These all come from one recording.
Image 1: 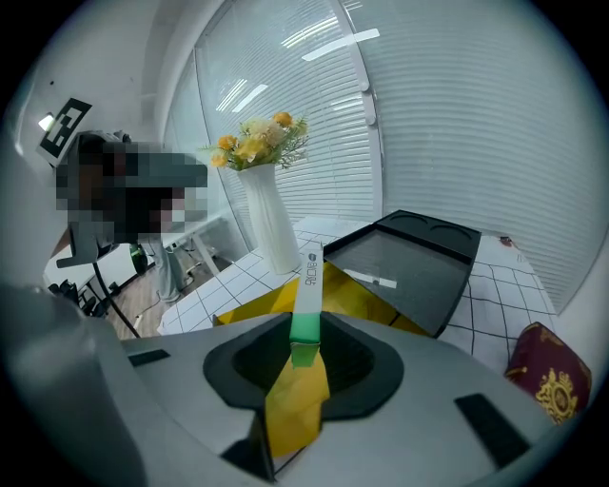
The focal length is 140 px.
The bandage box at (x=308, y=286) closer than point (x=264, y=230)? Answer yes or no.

Yes.

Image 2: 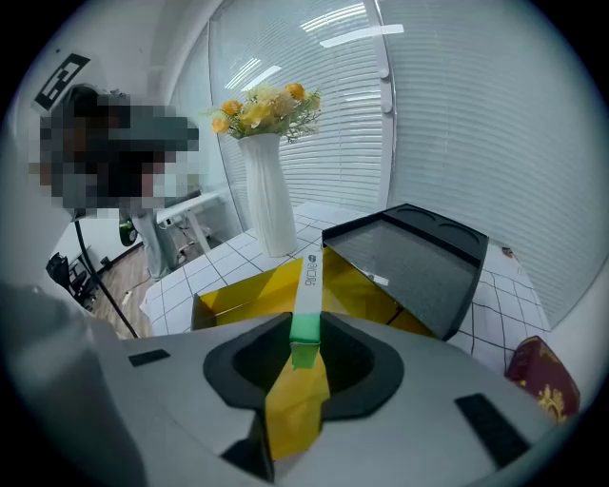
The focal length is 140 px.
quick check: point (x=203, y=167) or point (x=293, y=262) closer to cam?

point (x=293, y=262)

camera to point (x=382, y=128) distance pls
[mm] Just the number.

326

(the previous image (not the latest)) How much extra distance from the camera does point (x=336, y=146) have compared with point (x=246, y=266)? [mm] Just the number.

59

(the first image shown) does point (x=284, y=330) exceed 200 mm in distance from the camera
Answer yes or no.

No.

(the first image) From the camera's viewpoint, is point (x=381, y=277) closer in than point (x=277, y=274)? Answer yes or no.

Yes.

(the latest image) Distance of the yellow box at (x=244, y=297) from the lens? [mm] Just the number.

197

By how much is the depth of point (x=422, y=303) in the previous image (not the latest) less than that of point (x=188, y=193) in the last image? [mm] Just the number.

1265

